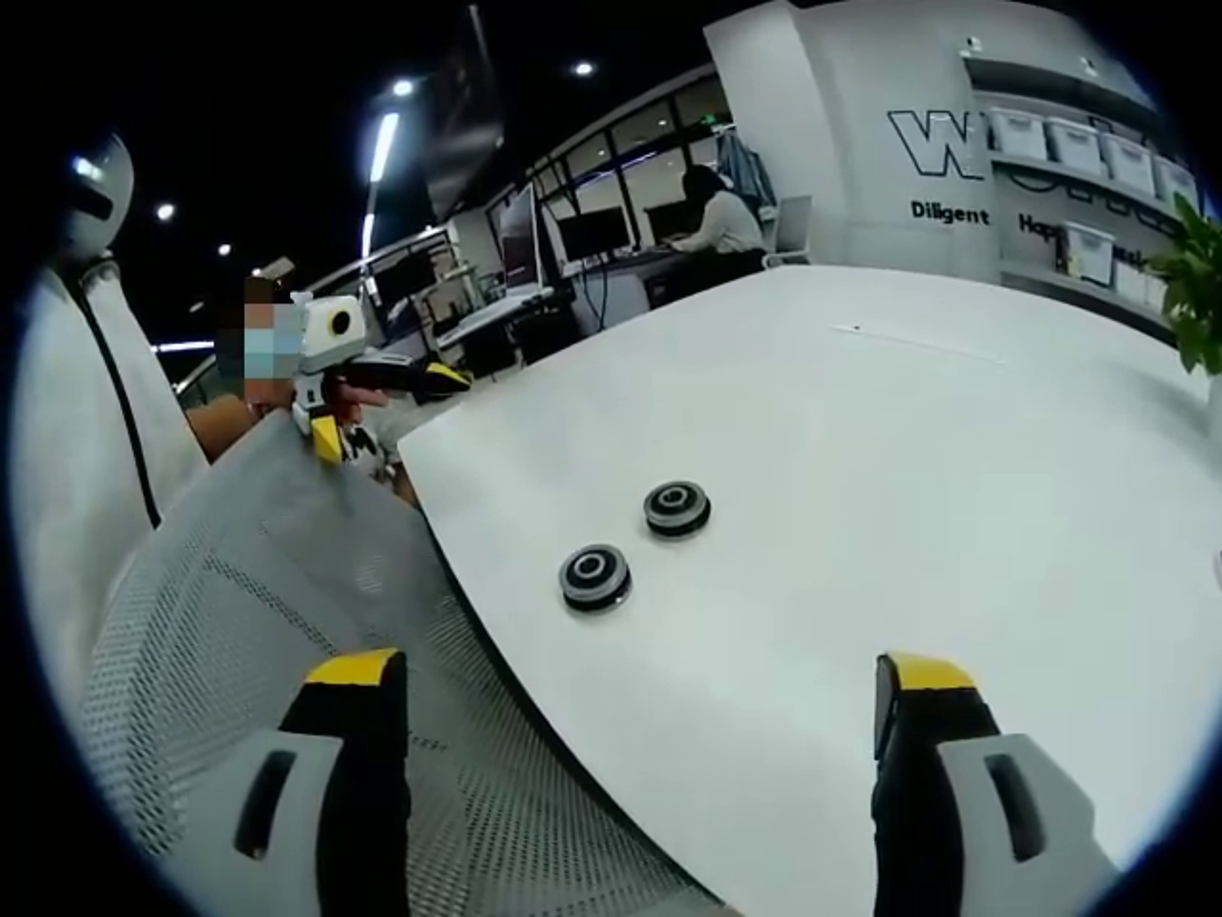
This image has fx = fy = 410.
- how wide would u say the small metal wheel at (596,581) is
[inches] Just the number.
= 1.6
